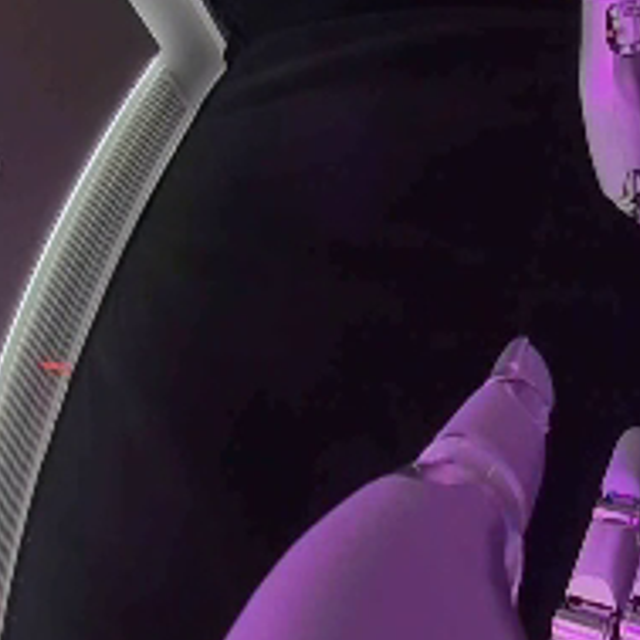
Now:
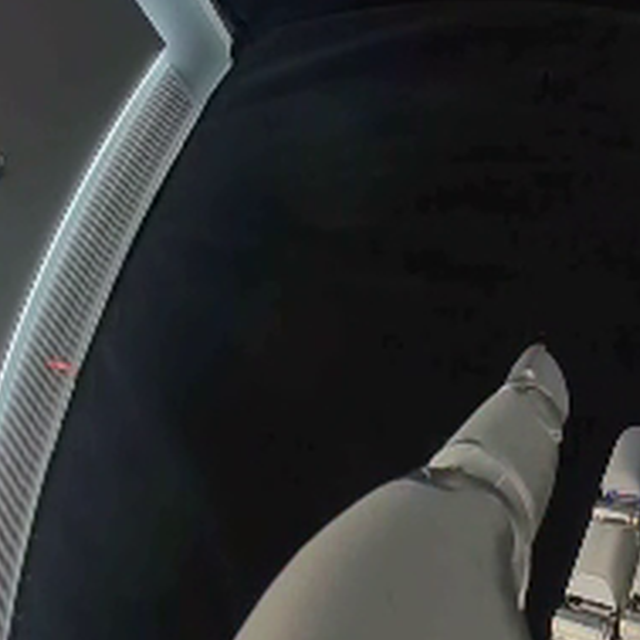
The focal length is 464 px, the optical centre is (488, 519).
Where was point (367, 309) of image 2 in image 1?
[359, 311]
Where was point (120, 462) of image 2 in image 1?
[113, 462]
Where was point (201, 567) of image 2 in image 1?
[194, 565]
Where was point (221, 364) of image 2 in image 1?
[215, 364]
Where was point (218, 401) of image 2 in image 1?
[211, 401]
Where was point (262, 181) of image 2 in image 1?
[255, 184]
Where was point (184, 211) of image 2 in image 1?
[178, 214]
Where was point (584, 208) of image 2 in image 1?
[572, 212]
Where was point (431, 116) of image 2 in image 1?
[423, 122]
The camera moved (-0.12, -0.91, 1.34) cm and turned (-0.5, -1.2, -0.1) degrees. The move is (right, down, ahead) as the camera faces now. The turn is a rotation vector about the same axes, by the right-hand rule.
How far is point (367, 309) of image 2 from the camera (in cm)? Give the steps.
In image 1: (359, 311)
Lens distortion: too large to triangulate
Depth ≈ 76.0 cm
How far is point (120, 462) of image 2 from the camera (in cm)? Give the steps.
In image 1: (113, 462)
Lens distortion: too large to triangulate
Depth ≈ 87.7 cm
